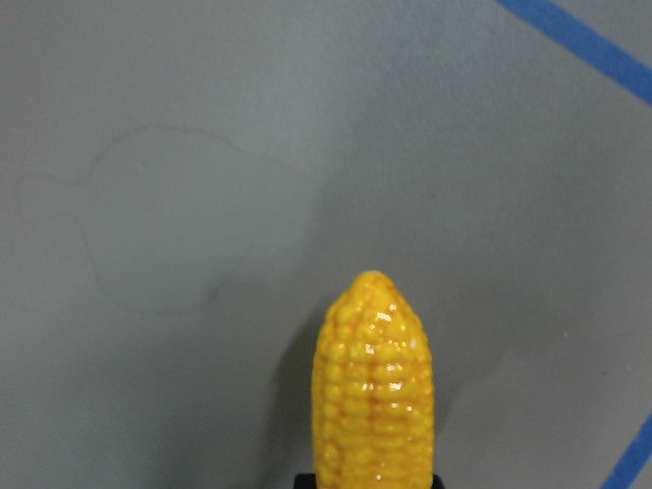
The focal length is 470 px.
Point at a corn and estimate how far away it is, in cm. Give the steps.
Pixel: (372, 367)
Opposite edges: (312, 380), (431, 380)
Span in pixels = 431 - 312 = 119 px
True span: about 3.4 cm
Distance from the camera = focal length * true span / span in pixels = 470 * 3.4 / 119 = 13.4 cm
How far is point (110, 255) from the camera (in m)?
0.17
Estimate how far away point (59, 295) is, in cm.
17.3
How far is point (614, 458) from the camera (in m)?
0.18
